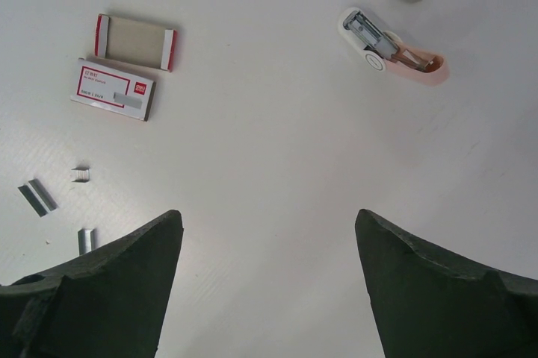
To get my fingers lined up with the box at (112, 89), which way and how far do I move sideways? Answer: left by 14.3 cm
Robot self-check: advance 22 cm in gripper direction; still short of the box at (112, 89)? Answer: no
